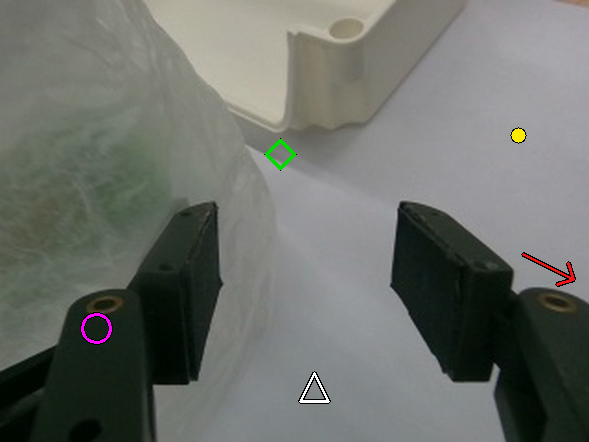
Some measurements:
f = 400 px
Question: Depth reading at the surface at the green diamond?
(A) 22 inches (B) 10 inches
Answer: (B) 10 inches

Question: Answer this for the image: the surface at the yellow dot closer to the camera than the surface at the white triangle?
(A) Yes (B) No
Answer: (B) No

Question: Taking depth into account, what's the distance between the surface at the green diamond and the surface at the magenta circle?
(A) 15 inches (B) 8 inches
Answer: (B) 8 inches

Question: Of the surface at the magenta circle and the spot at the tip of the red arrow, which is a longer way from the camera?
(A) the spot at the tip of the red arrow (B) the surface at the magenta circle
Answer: (A) the spot at the tip of the red arrow

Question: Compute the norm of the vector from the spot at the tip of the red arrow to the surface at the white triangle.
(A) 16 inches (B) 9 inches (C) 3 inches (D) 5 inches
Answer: (D) 5 inches

